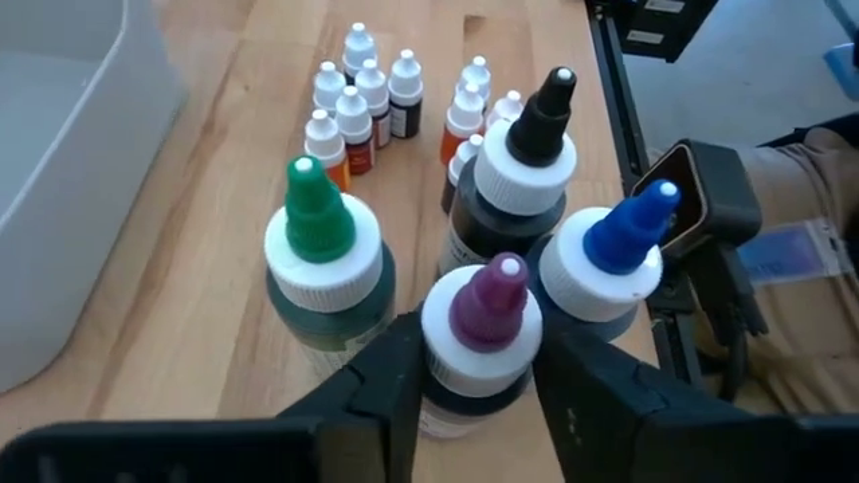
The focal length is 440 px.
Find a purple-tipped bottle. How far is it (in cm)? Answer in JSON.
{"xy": [482, 337], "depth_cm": 8.6}
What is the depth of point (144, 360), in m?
0.173
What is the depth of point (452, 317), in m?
0.090
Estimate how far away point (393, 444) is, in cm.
6.7
